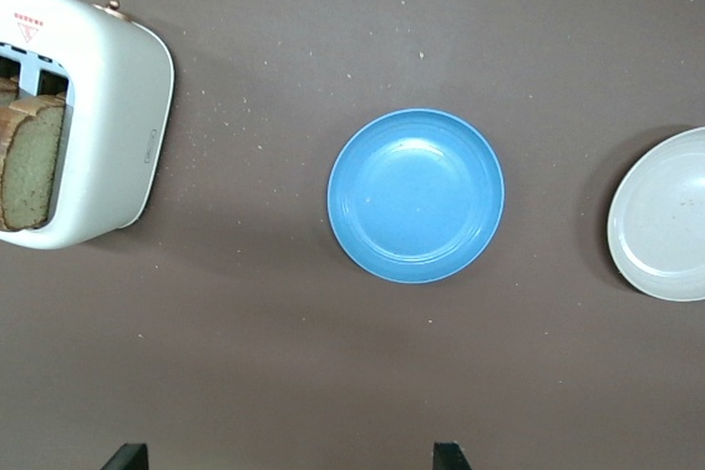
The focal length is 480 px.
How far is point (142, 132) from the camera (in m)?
0.50
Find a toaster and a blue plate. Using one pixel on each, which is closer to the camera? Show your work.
Toaster: pixel (29, 34), depth ~ 38.9 cm
Blue plate: pixel (416, 183), depth ~ 55.9 cm
Depths: 38.9 < 55.9
Closer: toaster
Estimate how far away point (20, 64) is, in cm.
41.8
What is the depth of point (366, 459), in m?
0.68
